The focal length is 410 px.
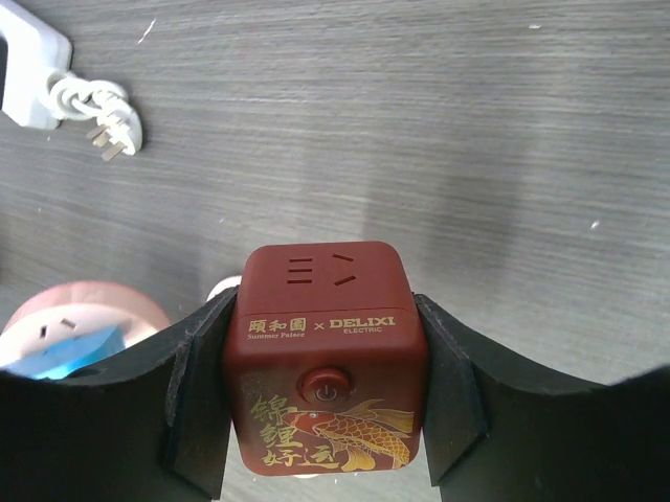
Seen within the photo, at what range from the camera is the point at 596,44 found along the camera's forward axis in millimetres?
168

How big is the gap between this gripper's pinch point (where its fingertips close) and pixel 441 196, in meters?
0.093

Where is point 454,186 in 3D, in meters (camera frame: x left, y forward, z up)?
(-0.059, 0.204, 0.032)

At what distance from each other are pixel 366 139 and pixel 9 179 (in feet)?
1.312

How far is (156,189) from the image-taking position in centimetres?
31.1

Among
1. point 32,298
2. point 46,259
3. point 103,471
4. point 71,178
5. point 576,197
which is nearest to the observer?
point 103,471

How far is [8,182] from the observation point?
1.365ft

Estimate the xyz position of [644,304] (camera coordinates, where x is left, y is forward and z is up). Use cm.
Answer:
(-13.2, 17.4, -2.3)

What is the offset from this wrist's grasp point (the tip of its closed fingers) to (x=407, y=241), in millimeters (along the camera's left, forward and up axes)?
(-41, 71, 23)

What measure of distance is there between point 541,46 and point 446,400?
16.3cm

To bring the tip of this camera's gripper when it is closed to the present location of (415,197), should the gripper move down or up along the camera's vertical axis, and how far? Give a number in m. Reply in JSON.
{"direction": "up", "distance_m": 0.046}

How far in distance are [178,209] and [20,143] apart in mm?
224

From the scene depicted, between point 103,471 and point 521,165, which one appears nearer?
point 103,471

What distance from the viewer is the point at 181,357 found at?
0.273 feet

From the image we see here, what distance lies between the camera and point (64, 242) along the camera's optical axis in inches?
15.13

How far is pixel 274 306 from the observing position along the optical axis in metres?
0.116

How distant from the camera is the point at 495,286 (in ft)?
0.664

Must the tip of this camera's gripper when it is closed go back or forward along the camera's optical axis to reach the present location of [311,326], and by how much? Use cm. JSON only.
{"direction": "back", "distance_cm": 4.1}

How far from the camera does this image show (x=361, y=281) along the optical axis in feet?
0.407

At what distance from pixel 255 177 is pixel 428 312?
0.580 ft

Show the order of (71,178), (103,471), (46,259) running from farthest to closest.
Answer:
(46,259) → (71,178) → (103,471)

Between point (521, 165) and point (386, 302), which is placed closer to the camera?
point (386, 302)

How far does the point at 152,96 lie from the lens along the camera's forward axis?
0.975 ft

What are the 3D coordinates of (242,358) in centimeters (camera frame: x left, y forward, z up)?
(2.4, 10.3, -2.7)

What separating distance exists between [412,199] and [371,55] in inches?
3.09

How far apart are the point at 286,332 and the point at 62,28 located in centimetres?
37.3

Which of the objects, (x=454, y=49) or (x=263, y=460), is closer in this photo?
(x=263, y=460)
